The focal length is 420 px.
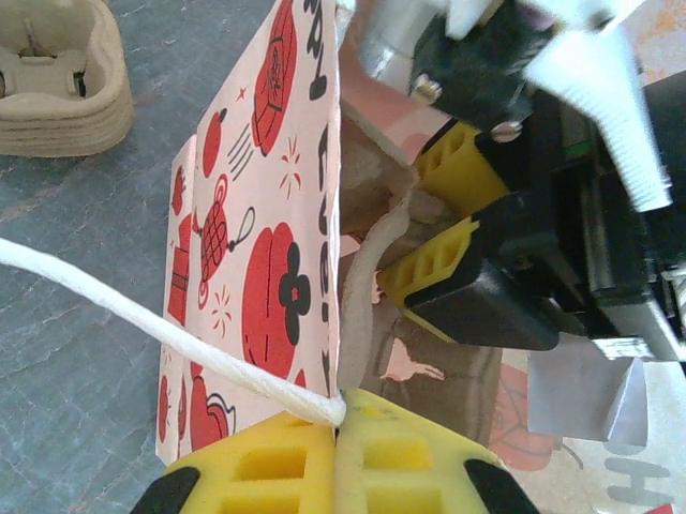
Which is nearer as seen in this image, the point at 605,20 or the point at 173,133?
the point at 605,20

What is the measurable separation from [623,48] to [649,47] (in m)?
0.697

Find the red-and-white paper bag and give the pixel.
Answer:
[257,268]

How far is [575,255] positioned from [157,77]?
381 millimetres

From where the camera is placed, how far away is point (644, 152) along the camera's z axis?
0.296ft

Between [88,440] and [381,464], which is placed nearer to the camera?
[381,464]

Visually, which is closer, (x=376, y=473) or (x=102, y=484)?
(x=376, y=473)

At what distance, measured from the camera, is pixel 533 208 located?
11.2cm

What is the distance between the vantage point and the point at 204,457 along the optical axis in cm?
6.4

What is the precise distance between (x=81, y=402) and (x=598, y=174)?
0.324 meters

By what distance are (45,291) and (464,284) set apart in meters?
0.301

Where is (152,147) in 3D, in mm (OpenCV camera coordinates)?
(-156, -94, 354)

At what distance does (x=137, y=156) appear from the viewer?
34.8 cm

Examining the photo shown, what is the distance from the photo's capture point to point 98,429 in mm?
285

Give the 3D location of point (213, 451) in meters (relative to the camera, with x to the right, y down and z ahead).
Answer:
(-0.020, 0.031, 0.066)

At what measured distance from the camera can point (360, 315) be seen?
4.88 inches

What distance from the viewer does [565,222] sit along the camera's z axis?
0.111 meters

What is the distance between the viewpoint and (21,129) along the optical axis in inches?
9.95
